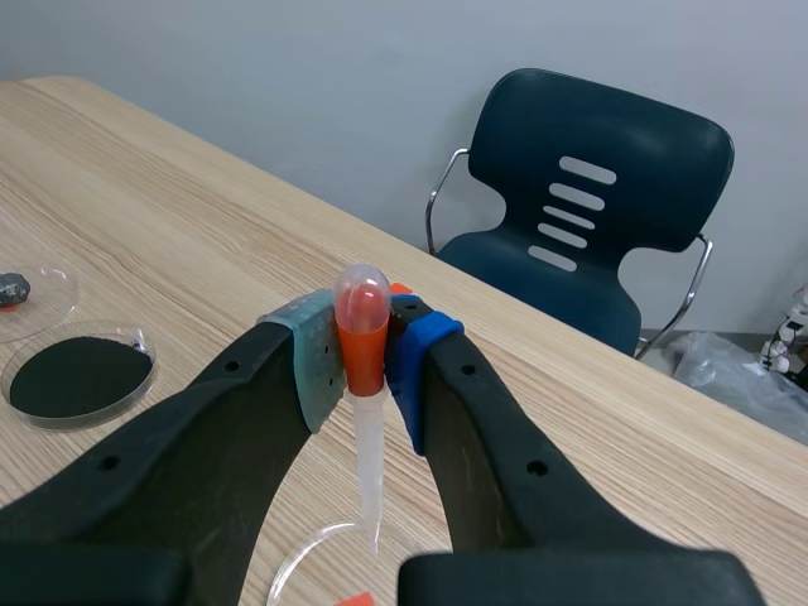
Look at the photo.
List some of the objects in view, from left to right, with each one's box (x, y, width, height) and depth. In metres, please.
- petri dish: [0, 321, 157, 110], 0.323 m
- dark gray rock: [0, 273, 30, 35], 0.366 m
- petri dish: [0, 265, 78, 78], 0.384 m
- black powder: [9, 337, 144, 81], 0.321 m
- petri dish: [266, 520, 185, 86], 0.263 m
- dark blue chair: [427, 69, 307, 288], 0.917 m
- clear plastic bag: [667, 332, 141, 114], 1.352 m

